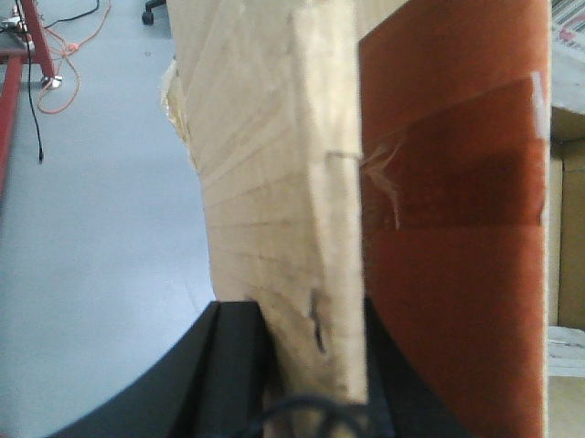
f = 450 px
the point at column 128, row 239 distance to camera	1.394 meters.
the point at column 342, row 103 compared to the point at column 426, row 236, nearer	The point at column 342, row 103.
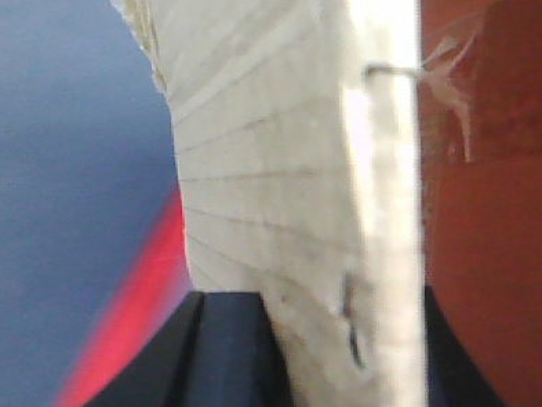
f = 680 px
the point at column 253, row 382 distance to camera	0.086 meters.
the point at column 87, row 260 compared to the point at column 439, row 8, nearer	The point at column 439, row 8.
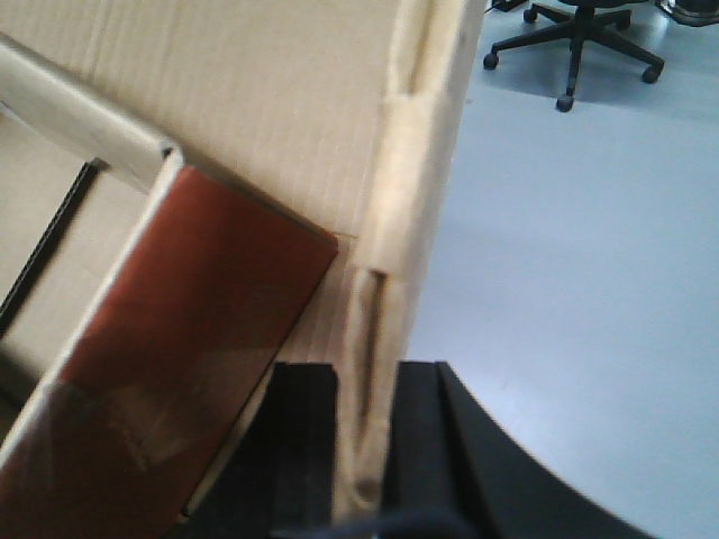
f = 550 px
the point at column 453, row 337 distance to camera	1.096 meters.
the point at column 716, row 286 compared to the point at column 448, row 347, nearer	The point at column 448, row 347.
